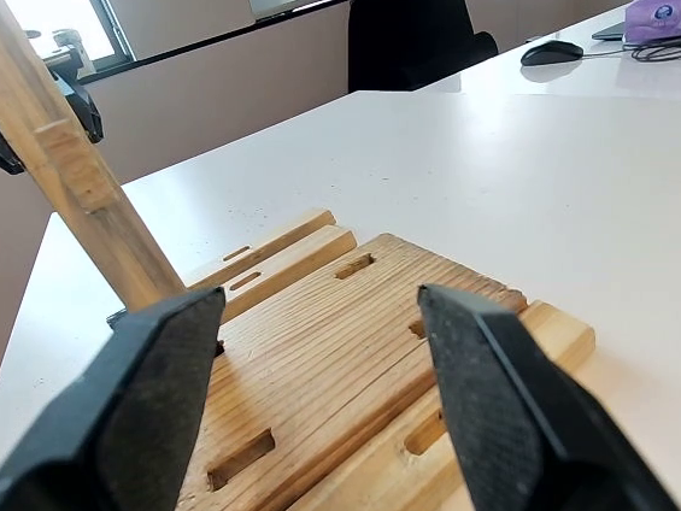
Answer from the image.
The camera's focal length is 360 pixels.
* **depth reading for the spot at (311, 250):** 30.9cm.
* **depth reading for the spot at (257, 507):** 13.7cm.
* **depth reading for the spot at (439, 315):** 8.8cm.
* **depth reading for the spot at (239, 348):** 21.8cm.
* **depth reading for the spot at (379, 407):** 16.2cm.
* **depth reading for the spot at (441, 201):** 38.0cm.
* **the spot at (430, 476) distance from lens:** 13.7cm.
